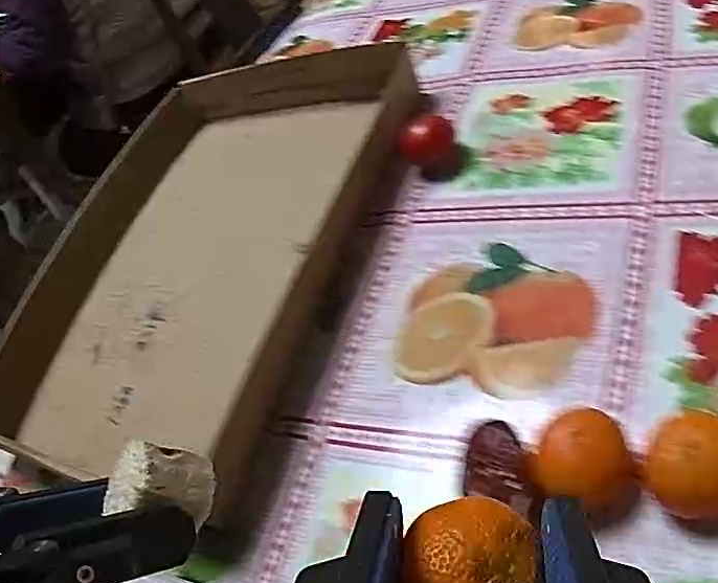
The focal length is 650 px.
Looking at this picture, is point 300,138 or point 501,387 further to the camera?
point 300,138

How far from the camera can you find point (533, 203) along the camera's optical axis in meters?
0.30

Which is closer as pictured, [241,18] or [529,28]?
[529,28]

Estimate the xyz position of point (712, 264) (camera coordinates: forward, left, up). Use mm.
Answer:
(236, -144, 13)

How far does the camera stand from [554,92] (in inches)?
13.96

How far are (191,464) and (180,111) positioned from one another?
37.0 centimetres

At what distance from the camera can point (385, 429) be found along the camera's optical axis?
0.859ft

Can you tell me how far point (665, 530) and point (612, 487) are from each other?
0.03 metres

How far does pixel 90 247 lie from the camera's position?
0.43 m

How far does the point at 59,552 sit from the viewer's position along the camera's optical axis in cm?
14.2

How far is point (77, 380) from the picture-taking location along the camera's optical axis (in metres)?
0.37

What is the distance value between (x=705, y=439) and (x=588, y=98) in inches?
8.98

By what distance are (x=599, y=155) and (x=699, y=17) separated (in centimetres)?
15.0

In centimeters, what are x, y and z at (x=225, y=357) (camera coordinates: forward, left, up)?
(32.6, 6.9, -3.3)

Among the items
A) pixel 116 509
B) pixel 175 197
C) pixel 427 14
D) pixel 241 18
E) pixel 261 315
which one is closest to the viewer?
pixel 116 509

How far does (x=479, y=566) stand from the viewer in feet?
0.34

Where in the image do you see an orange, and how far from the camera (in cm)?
(474, 581), 10.3 cm

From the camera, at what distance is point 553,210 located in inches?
11.60
